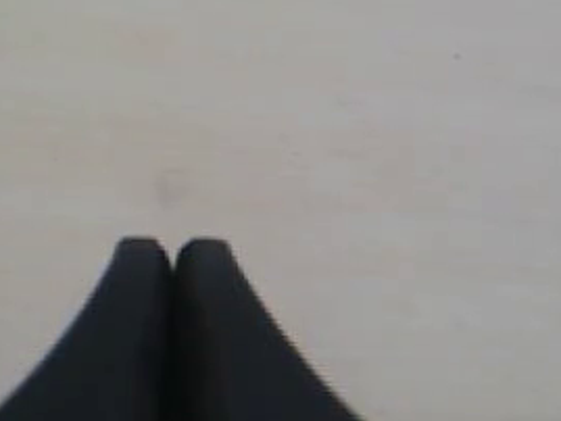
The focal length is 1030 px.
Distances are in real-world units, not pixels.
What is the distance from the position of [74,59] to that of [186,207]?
94 mm

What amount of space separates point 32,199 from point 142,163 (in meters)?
0.05

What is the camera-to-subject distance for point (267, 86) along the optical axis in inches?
17.76

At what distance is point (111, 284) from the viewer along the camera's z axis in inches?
4.08

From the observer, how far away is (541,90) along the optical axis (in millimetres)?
502

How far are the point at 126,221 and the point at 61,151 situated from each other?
4.3cm

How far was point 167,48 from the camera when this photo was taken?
1.488 ft

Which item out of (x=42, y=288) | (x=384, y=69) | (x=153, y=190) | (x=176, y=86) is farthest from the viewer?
(x=384, y=69)

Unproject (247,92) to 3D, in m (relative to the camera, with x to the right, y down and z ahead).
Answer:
(-0.014, -0.050, 0.444)

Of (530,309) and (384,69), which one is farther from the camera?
(384,69)

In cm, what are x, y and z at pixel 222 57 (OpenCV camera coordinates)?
(-2.5, -6.8, 45.8)

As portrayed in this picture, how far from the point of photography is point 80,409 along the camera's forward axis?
0.263 feet

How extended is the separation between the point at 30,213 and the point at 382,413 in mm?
134

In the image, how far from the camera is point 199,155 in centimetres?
40.6

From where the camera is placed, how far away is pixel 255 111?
1.428ft

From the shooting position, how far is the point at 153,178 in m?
0.39

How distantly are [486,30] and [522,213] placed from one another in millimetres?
137

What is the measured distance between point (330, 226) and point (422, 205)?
0.04m

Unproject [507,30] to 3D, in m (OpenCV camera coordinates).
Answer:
(0.116, -0.093, 0.538)

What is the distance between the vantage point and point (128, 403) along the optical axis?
0.268 ft

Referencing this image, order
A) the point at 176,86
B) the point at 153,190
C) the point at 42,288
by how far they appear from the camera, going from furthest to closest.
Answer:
the point at 176,86, the point at 153,190, the point at 42,288

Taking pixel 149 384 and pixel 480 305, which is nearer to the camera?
pixel 149 384

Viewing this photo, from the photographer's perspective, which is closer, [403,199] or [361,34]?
[403,199]
